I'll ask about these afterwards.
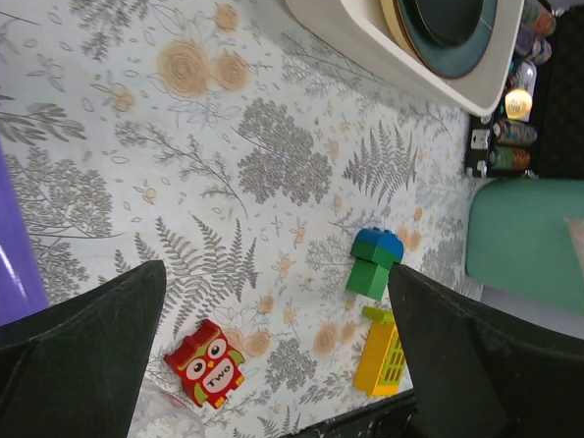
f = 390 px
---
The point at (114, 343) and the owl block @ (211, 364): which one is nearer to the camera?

The point at (114, 343).

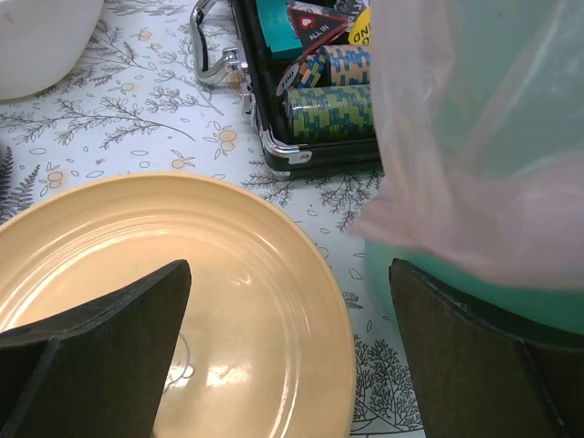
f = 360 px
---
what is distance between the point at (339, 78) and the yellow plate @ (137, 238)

6.7 in.

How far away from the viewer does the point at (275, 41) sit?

10.9 in.

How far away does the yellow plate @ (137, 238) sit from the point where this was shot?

8.1 in.

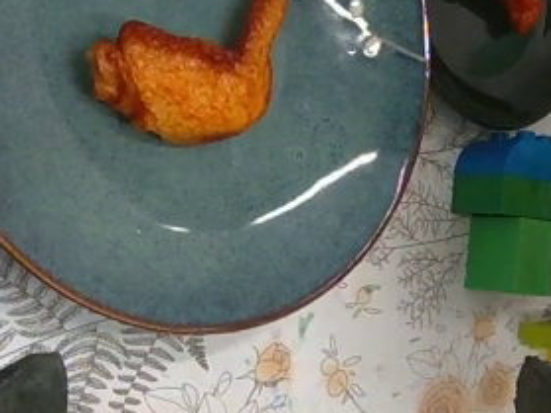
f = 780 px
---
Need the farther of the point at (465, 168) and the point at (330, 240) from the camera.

The point at (465, 168).

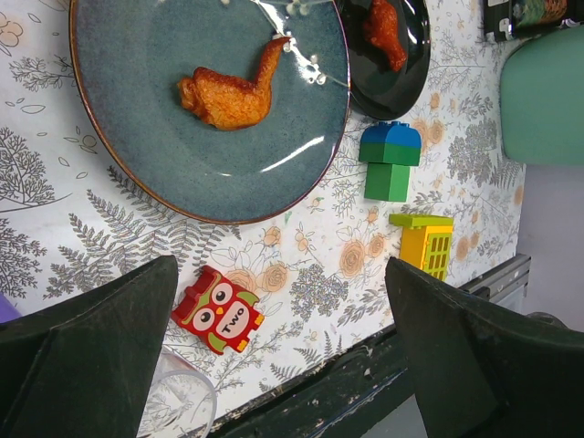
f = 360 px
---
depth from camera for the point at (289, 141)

11.7 in.

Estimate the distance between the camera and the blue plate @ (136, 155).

8.5 in.

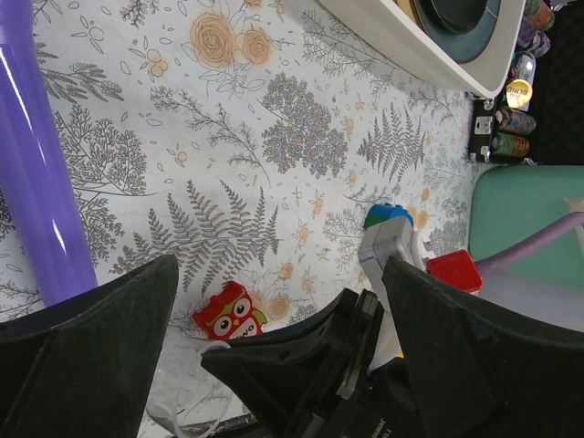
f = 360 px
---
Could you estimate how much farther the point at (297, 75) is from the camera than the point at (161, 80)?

3.2 in.

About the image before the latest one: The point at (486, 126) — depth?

21.3 in.

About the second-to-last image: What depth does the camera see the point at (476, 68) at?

19.4 in.

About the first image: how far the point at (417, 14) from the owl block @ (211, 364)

15.7 in.

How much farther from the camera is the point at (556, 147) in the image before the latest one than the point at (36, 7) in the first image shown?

12.1 in.

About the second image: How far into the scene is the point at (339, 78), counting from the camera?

9.8 in.

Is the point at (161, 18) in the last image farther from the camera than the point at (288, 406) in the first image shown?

No.

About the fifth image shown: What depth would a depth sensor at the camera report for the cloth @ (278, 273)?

14.4 in.

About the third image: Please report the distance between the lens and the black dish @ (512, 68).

15.9 in.

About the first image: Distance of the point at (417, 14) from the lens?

16.0 in.

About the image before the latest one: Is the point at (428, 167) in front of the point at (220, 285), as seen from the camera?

No.

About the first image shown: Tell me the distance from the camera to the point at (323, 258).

16.6 in.

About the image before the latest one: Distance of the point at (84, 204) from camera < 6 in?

No.

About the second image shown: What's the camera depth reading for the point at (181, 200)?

8.3 in.

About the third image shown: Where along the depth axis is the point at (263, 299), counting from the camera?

11.6 in.

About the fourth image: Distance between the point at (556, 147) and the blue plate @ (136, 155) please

22.8 in.

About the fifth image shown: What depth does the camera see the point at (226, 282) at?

12.8 in.

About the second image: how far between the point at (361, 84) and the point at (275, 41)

3.3 in.

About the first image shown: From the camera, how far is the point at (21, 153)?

8.6 in.

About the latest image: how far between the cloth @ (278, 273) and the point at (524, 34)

23.0 in.

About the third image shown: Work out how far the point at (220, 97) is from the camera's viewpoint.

10.9 in.

